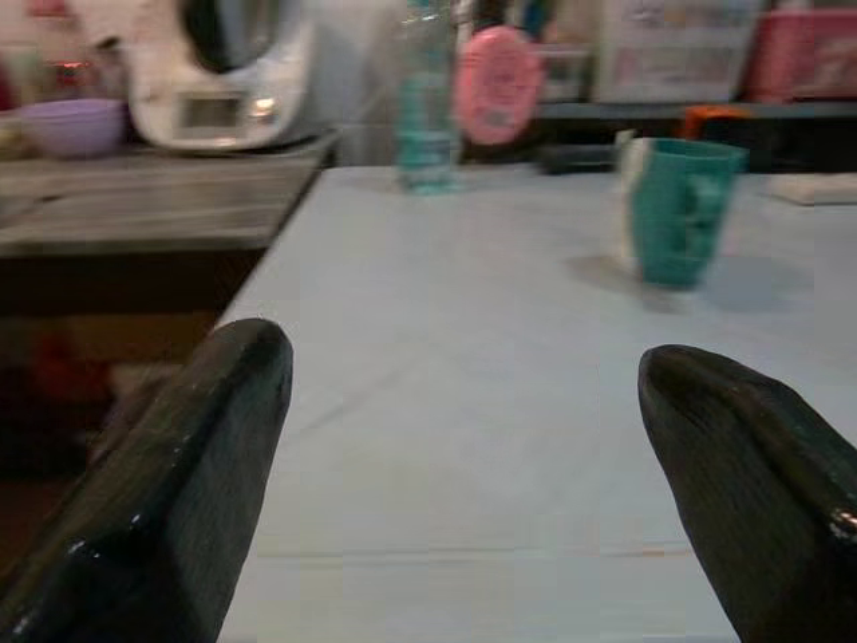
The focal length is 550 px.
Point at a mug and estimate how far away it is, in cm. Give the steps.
Pixel: (676, 181)
Edges: (625, 207), (723, 218)
Apparent size = √((723 − 625)² + (218 − 207)²) = 99 px
Real size ≈ 6.2 cm
Distance = focal length × real size ÷ apparent size = 550 × 6.2 ÷ 99 = 34.4 cm
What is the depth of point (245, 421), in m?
0.076
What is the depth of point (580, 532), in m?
0.194
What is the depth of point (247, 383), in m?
0.077
